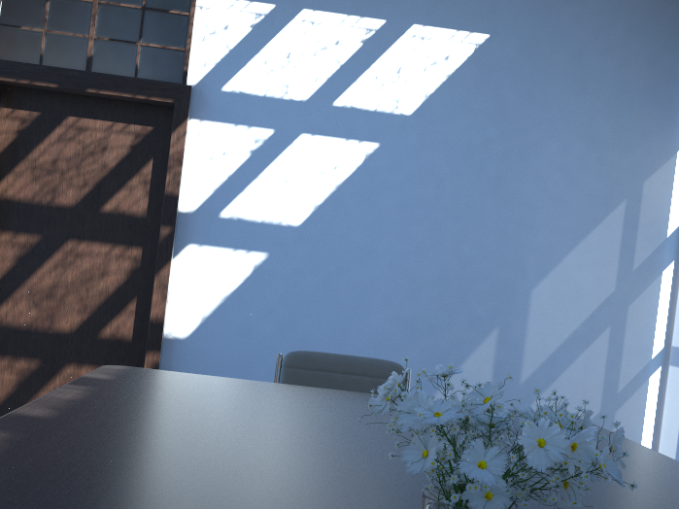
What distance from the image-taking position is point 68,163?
19.4 feet

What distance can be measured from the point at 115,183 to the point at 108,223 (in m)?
0.29

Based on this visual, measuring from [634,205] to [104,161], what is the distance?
373cm

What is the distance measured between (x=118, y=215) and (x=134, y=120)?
26.0 inches

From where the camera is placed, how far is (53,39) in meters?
5.84

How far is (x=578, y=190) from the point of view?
20.1 feet

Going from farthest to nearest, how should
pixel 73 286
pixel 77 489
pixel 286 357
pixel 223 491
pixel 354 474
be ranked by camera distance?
pixel 73 286, pixel 286 357, pixel 354 474, pixel 223 491, pixel 77 489

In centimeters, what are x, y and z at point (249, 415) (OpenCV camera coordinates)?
(-25, 45, 238)

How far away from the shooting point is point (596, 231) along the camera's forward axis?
20.1 feet

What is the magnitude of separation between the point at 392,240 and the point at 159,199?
1642mm

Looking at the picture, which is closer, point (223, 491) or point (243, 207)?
point (223, 491)

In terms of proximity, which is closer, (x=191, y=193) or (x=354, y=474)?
(x=354, y=474)

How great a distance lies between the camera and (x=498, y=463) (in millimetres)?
958

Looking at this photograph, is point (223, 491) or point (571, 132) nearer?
point (223, 491)

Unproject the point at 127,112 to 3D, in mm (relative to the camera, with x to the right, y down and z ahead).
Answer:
(-1461, -979, 5965)

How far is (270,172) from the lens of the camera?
19.6ft

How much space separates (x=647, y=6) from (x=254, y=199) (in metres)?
3.09

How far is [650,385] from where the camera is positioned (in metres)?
6.14

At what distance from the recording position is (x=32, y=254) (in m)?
5.88

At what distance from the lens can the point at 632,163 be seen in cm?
618

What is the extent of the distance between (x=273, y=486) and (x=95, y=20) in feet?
16.2

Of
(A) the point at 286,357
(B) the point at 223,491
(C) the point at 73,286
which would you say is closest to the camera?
(B) the point at 223,491

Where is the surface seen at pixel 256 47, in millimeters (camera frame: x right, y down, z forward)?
(-569, -1424, 5991)
